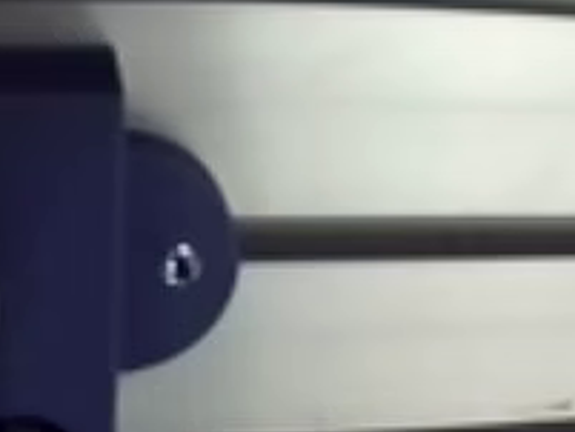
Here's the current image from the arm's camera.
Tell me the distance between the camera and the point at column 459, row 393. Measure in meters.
The distance between the camera and the point at column 459, row 393 comes out to 0.232 m.
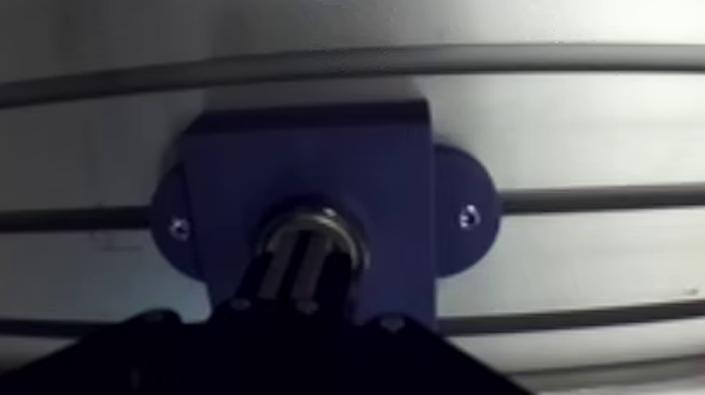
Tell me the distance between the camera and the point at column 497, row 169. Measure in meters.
The distance between the camera and the point at column 497, row 169 comes out to 0.216 m.
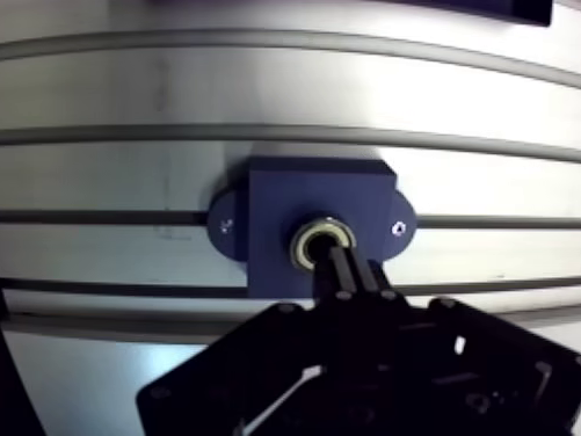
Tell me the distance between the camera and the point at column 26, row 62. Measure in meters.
The distance between the camera and the point at column 26, row 62 comes out to 0.198 m.
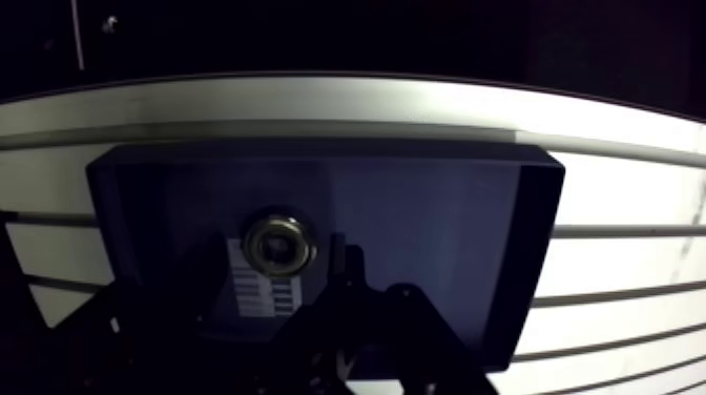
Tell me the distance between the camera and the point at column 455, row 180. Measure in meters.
The distance between the camera and the point at column 455, row 180 comes out to 0.181 m.
